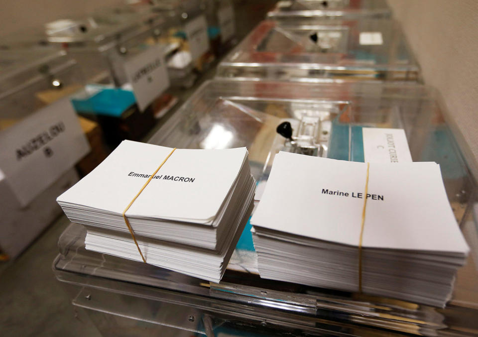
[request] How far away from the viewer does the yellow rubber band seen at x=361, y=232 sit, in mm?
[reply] The depth is 257 millimetres.
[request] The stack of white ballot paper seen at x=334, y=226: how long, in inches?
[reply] Somewhere around 6.1 inches.
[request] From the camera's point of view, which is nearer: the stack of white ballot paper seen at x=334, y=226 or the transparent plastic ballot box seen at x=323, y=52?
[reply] The stack of white ballot paper sits closer.
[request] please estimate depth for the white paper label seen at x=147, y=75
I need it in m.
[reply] Close to 0.874 metres.
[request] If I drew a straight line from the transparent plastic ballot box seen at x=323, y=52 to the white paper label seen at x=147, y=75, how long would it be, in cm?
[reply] Best guess: 42.9 centimetres.
